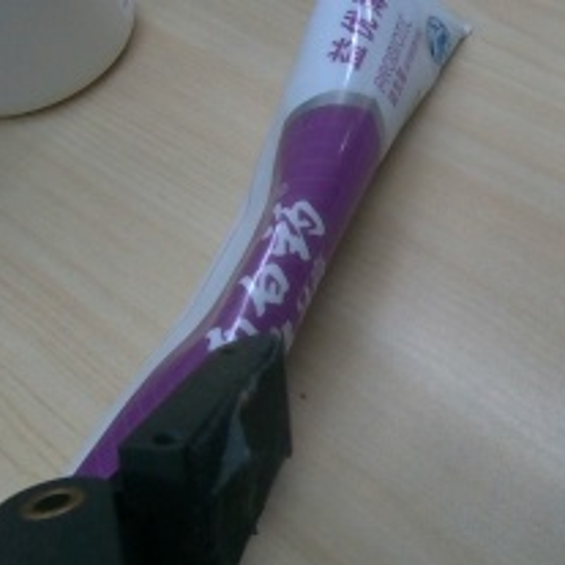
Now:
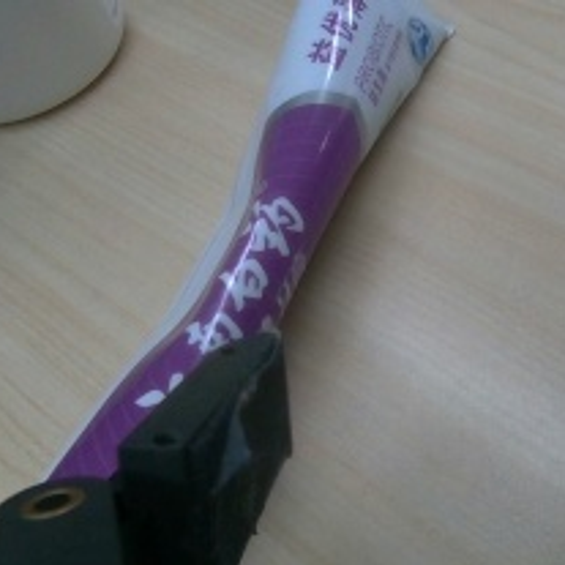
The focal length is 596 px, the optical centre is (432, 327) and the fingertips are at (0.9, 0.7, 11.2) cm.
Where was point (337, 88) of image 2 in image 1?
[356, 88]
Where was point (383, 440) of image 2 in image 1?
[400, 447]
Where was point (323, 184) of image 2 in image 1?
[343, 186]
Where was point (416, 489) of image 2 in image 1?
[434, 498]
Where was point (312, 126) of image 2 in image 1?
[332, 128]
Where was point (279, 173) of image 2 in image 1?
[299, 175]
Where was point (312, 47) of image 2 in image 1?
[332, 46]
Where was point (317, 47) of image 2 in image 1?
[337, 46]
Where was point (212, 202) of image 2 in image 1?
[226, 200]
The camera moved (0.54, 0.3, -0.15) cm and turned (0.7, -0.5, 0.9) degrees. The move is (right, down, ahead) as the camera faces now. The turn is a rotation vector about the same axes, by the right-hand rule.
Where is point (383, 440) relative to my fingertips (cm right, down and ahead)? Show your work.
Match in image 1: (400, 447)
Lens distortion: small
Without the rotation = (400, 447) rotated by (-0.7, 0.5, -0.9) degrees = (407, 455)
Parallax in x = 407 − 383 = 24 px
Pixels from centre = 407 − 432 = -25 px
Depth = (focal length × move right − pixels from centre × move ahead) ÷ parallax = (596 × 0.54 − (-25) × (-0.15)) ÷ 24 = (321.84 − 3.75) ÷ 24 = 318.09 ÷ 24 = 13.3 cm
Right of the camera = (x − centre x) × depth ÷ focal length = (383 − 432) × 13.3 ÷ 596 = -1.1 cm
Down from the camera = (y − centre y) × depth ÷ focal length = (440 − 327) × 13.3 ÷ 596 = 2.5 cm
From the fingertips = (right, down, depth) − fingertips = (-1.1, 2.5, 13.3) − (0.9, 0.7, 11.2) = (-2.0, 1.8, 2.1) cm
Would the fingertips close on that exact spot? no
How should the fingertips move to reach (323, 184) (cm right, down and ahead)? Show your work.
Match in image 1: (343, 186)
Lens distortion: small
Without the rotation = (343, 186) rotated by (-0.7, 0.5, -0.9) degrees = (346, 195)
Parallax in x = 346 − 323 = 23 px
Pixels from centre = 346 − 432 = -86 px
Depth = (focal length × move right − pixels from centre × move ahead) ÷ parallax = (596 × 0.54 − (-86) × (-0.15)) ÷ 23 = (321.84 − 12.9) ÷ 23 = 308.94 ÷ 23 = 13.4 cm
Right of the camera = (x − centre x) × depth ÷ focal length = (323 − 432) × 13.4 ÷ 596 = -2.5 cm
Down from the camera = (y − centre y) × depth ÷ focal length = (184 − 327) × 13.4 ÷ 596 = -3.2 cm
From the fingertips = (right, down, depth) − fingertips = (-2.5, -3.2, 13.4) − (0.9, 0.7, 11.2) = (-3.4, -3.9, 2.2) cm
Would the fingertips close on that exact spot? no
